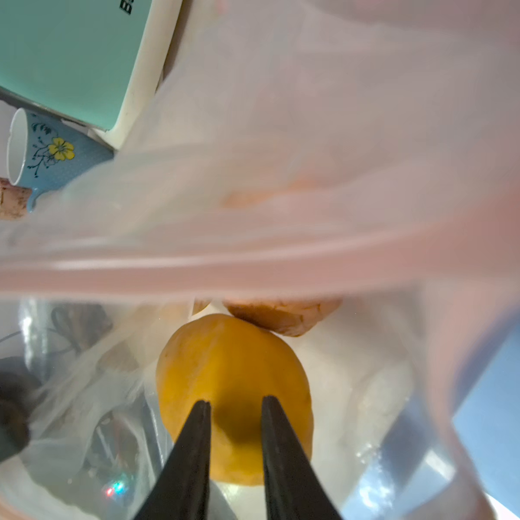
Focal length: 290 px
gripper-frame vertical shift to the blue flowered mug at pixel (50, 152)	34 millimetres up.
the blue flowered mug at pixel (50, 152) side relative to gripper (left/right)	Left.
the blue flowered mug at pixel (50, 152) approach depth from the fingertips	271 millimetres.
